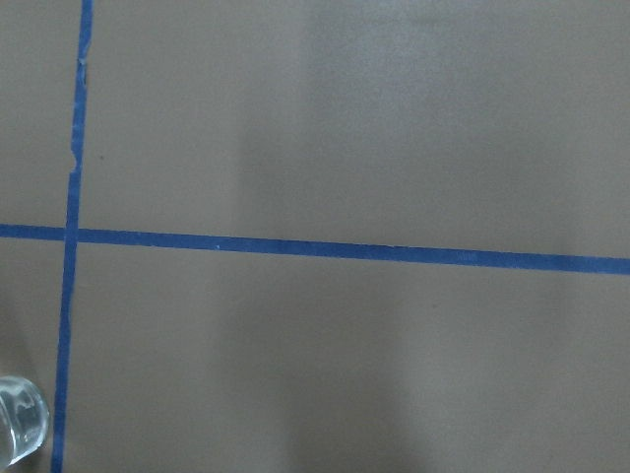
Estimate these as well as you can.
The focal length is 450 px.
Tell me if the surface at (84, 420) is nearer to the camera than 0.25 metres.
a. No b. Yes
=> a.
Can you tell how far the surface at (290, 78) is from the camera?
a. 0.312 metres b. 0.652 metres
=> a.
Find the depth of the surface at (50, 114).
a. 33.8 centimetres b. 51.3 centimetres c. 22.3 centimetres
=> a.
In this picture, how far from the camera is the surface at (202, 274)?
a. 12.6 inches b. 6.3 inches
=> a.
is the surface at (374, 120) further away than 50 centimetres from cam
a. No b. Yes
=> a.
